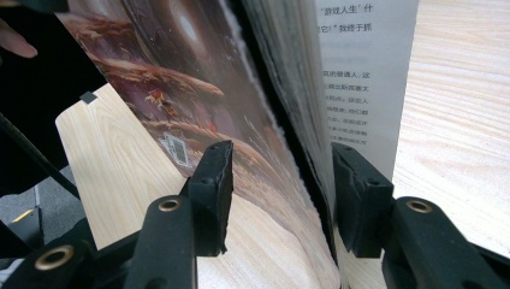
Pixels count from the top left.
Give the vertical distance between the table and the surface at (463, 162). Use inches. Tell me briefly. Its height is 0.0 inches.
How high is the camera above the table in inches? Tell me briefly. It's 7.4 inches up.
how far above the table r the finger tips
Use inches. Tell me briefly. The tips are 4.1 inches up.
